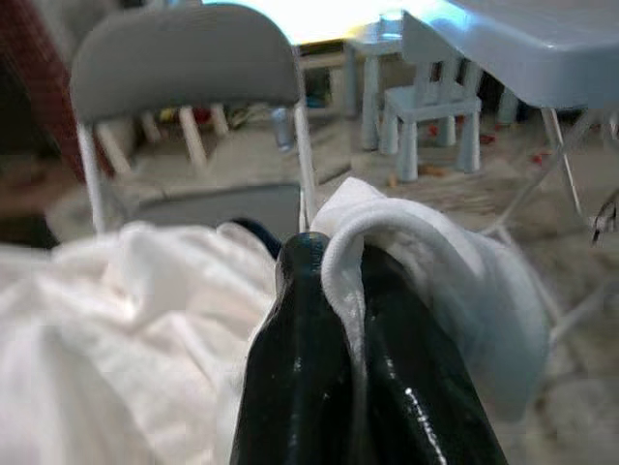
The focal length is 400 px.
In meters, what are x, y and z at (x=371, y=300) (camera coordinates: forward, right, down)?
(0.064, 0.010, 0.011)

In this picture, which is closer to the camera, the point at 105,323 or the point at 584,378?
the point at 105,323

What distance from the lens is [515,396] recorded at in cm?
7.9

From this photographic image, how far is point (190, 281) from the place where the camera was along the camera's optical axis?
165 millimetres

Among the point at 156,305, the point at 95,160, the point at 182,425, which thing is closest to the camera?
the point at 182,425

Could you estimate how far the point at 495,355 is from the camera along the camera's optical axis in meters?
0.077

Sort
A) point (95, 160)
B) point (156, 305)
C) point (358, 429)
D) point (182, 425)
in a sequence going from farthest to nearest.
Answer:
point (95, 160)
point (156, 305)
point (182, 425)
point (358, 429)

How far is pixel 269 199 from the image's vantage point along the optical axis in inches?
31.89

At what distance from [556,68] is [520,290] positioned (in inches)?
10.26

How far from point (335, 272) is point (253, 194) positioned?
78.7 centimetres

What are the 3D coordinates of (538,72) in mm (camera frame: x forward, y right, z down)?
(279, 162, -114)

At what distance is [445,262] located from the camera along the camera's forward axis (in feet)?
0.236

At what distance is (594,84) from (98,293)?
1.069 feet

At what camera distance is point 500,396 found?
0.079m

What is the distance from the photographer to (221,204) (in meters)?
0.811

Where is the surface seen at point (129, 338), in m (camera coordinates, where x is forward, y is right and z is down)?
(0.147, -0.069, 0.040)

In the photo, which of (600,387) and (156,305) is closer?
(156,305)

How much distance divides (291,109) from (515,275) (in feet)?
2.274

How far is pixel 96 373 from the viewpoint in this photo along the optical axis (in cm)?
13.5

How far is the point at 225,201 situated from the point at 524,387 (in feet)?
2.570

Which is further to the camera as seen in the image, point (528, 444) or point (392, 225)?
point (528, 444)

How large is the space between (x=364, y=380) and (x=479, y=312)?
28mm

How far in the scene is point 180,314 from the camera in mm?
153
